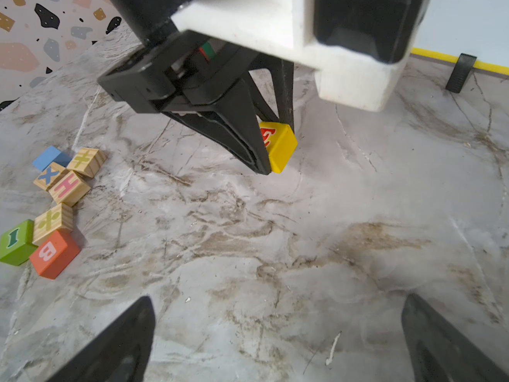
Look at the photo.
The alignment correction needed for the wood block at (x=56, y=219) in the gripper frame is 22.3 centimeters to the left and 7.6 centimeters down.
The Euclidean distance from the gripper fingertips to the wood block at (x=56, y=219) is 27.5 centimeters.
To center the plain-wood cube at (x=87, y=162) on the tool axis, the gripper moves 21.9 centimeters to the left and 4.6 centimeters down.
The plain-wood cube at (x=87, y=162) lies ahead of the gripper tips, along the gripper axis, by 19.7 centimeters.
